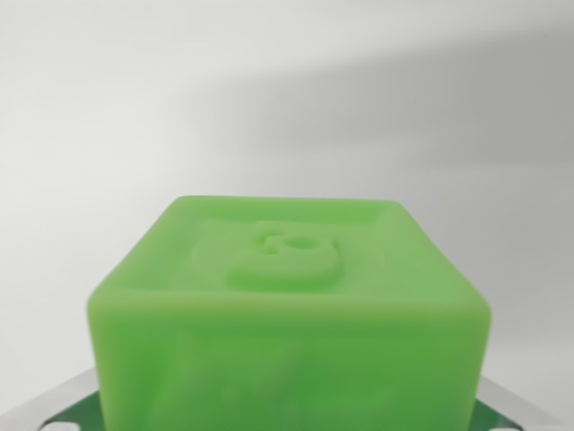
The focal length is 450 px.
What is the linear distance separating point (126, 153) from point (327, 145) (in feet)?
0.391

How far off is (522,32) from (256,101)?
0.150 metres

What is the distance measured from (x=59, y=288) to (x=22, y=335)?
0.147 ft

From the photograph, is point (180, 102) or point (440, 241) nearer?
point (180, 102)

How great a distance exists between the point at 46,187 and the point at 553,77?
30.1 cm

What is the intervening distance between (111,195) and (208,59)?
100 millimetres

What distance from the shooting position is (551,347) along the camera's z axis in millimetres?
302

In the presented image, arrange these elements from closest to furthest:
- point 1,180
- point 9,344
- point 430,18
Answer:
1. point 430,18
2. point 1,180
3. point 9,344

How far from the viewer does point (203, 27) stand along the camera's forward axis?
250mm

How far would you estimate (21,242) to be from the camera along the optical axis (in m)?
0.286

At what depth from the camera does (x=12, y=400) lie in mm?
318

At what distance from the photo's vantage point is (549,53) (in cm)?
25.2

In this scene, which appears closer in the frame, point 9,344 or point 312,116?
point 312,116

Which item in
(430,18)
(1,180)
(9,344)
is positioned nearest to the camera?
(430,18)

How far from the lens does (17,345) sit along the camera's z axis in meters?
0.306

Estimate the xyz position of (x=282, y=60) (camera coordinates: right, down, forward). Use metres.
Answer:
(-0.007, -0.087, 0.254)

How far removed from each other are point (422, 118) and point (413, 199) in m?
0.048

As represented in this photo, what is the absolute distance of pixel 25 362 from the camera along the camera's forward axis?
31.0 cm

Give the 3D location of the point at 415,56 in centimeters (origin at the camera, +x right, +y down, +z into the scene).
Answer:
(6.7, -8.9, 25.3)

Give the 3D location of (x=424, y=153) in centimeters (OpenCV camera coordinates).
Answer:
(7.7, -3.7, 26.8)

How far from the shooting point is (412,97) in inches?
10.20

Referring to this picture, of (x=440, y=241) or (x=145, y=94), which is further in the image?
(x=440, y=241)

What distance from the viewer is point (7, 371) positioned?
1.024 ft
